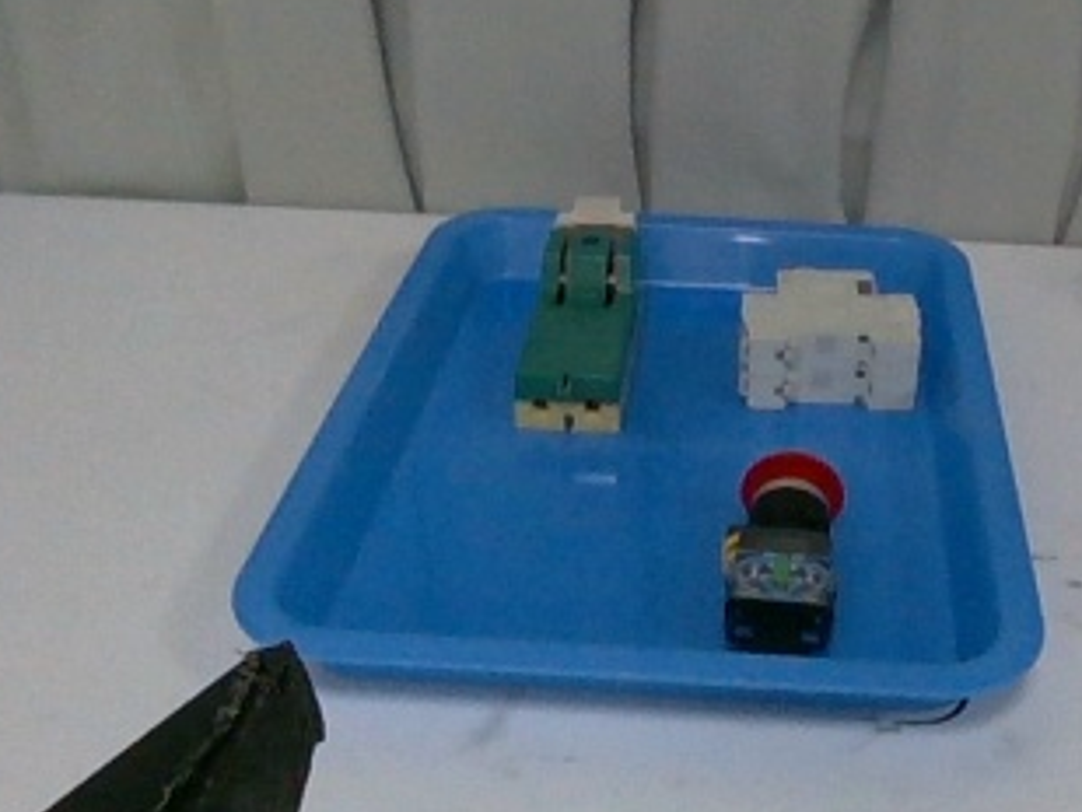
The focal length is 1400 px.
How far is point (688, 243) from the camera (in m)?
0.698
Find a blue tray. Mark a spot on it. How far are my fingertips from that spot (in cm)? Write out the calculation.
Where the fingertips would meet: pixel (853, 664), depth: about 10.2 cm
Blue tray: pixel (456, 561), depth: about 51.7 cm
Forward = object depth - fingertip depth = 51.7 - 10.2 = 41.5 cm
Right of the fingertips: about -11.0 cm
Down from the fingertips: about 4.9 cm
Straight-line distance = sqrt(forward^2 + right^2 + down^2) = sqrt(41.5^2 + (-11.0)^2 + 4.9^2) = 43.2 cm
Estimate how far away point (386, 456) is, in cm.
55.3
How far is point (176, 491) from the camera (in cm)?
55.7
